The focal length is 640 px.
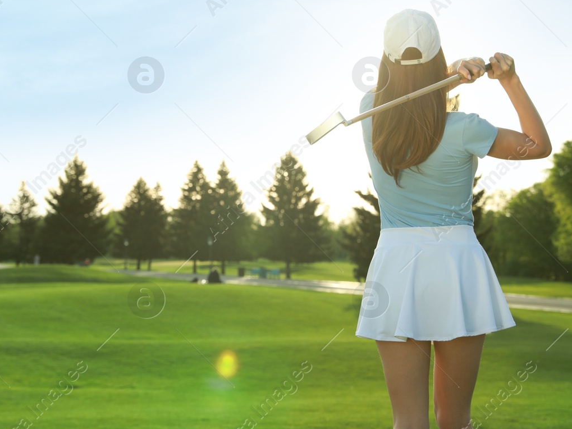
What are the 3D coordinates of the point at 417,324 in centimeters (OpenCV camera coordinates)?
(48, 40, 239)

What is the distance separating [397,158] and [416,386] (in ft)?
2.84

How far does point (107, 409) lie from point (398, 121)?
33.8ft

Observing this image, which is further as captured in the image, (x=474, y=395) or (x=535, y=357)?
(x=535, y=357)

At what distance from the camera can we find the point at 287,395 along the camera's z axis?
45.4ft

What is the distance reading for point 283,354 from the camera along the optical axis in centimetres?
1839

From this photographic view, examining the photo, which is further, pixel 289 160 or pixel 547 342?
pixel 289 160

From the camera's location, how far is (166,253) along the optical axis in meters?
71.6

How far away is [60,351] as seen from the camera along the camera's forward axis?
704 inches

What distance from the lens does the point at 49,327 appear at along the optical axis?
23.5 meters

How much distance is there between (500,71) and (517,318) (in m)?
28.0

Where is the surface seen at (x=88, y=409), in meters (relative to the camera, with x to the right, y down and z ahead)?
(-3.51, 3.46, 11.29)

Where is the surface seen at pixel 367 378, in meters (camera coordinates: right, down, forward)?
(2.03, 4.07, 16.10)

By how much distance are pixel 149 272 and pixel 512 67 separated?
5776cm

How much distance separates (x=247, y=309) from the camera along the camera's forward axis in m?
29.3

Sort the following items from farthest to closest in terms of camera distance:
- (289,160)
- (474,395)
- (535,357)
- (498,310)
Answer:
(289,160) → (535,357) → (474,395) → (498,310)

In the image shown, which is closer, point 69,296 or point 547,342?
point 547,342

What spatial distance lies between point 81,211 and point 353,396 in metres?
55.0

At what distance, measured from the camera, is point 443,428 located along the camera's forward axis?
2.56m

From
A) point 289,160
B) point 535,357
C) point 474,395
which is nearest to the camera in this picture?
point 474,395

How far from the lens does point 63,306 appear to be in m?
26.7

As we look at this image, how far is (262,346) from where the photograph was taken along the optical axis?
19.2m

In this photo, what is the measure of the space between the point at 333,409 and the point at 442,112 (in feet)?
31.9
